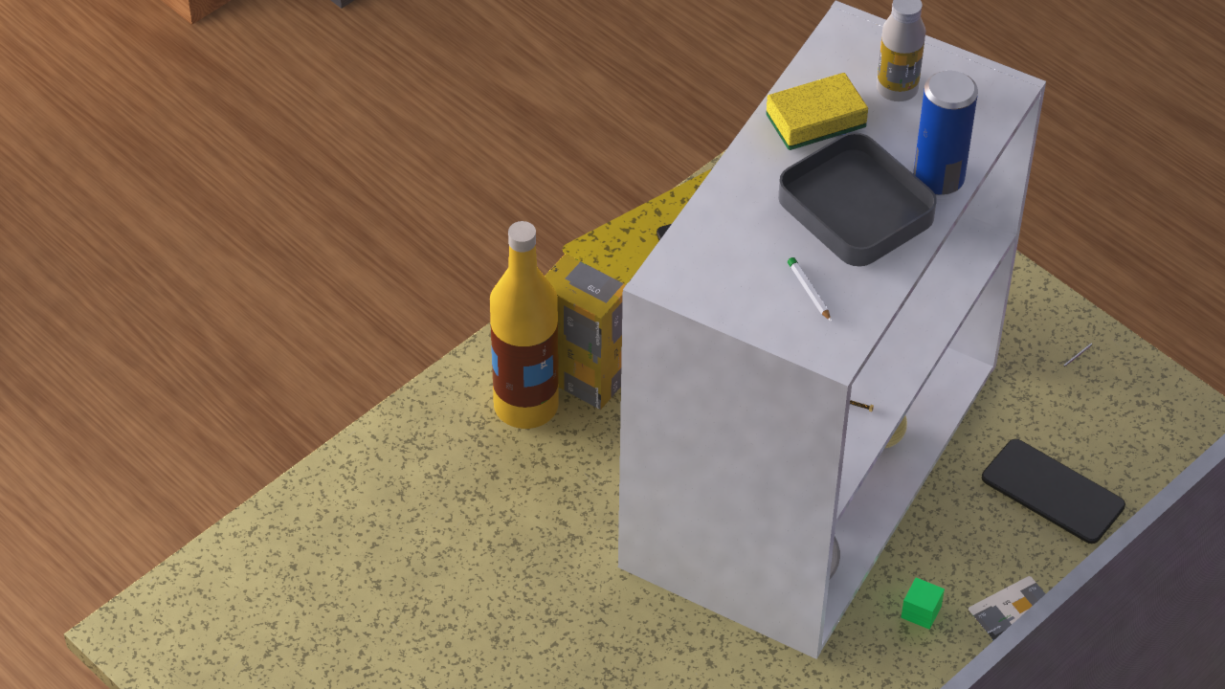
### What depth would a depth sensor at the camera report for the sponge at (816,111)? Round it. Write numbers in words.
Two hundred ninety-eight centimetres

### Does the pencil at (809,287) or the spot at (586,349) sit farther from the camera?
The spot at (586,349)

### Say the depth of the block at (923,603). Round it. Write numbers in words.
Three hundred sixteen centimetres

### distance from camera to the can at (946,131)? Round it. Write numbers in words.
Two hundred eighty-seven centimetres

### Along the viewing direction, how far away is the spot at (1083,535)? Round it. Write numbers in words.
Three hundred twenty-six centimetres

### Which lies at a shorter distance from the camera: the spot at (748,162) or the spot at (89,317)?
The spot at (748,162)

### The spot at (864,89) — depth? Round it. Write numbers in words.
Three hundred four centimetres

